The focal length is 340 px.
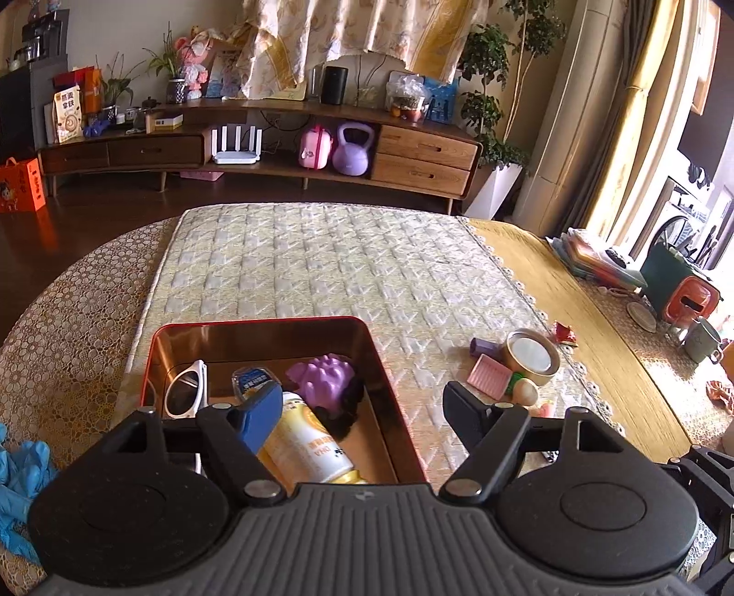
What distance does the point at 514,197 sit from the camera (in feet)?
5.943

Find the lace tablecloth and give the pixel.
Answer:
[69, 312]

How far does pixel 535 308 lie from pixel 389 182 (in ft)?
4.313

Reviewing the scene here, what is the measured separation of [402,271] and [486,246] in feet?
0.694

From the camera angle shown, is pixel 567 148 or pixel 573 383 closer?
pixel 573 383

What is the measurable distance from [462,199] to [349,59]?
0.974m

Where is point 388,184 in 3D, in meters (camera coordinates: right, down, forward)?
(0.128, -0.605, 1.632)

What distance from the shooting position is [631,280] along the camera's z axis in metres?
0.572

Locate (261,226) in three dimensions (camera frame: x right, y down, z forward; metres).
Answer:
(-0.152, -0.119, 0.491)

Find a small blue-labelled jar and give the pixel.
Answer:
[254,378]

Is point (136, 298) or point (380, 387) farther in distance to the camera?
point (136, 298)

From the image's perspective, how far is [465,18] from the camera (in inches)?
48.28

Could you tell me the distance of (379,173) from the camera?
159.5 cm

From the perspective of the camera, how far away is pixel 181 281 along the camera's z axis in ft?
1.252

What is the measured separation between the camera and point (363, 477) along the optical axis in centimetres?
25.0

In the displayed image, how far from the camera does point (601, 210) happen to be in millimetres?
1427

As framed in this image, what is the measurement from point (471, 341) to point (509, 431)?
0.319 m

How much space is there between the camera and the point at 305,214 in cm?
54.5

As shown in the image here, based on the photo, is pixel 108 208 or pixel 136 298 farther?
pixel 108 208
